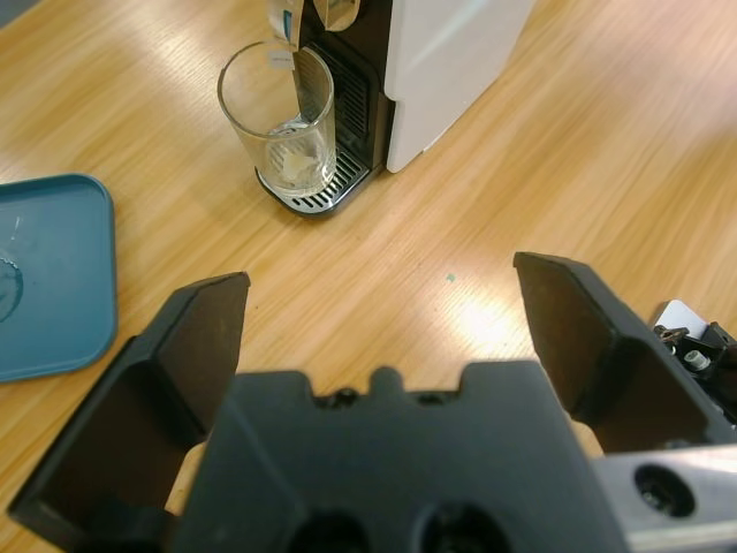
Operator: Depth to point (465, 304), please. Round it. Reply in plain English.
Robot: Approximately 12 in.
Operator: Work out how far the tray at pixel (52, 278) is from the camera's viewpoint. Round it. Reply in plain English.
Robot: 11 in, roughly.
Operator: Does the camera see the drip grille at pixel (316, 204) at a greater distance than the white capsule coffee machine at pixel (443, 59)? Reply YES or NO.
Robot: YES.
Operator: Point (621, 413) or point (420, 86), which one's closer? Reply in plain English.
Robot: Going with point (621, 413).
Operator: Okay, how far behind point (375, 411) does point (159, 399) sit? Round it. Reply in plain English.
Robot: Point (159, 399) is farther by 1 in.
